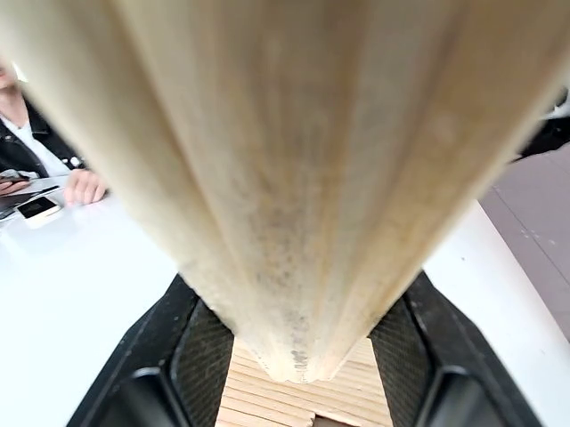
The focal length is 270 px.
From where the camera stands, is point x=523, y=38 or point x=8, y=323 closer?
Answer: Point x=523, y=38
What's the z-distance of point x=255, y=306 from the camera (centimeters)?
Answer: 6.4 centimeters
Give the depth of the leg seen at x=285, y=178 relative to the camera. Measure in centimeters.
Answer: 4.1 centimeters
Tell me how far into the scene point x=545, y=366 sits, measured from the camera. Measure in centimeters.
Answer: 23.5 centimeters
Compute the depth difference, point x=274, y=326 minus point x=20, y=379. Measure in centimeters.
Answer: -24.9 centimeters
